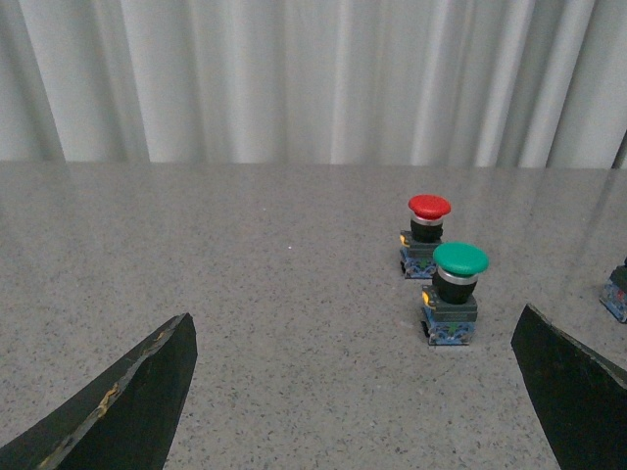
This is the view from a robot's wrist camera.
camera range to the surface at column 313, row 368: 28.1 cm.
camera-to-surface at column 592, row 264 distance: 40.5 cm.
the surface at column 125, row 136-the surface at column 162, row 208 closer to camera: The surface at column 162, row 208.
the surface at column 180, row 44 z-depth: 60.8 cm.
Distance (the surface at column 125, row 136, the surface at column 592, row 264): 72.1 cm.
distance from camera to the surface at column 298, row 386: 26.8 cm.
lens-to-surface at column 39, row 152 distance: 69.3 cm.
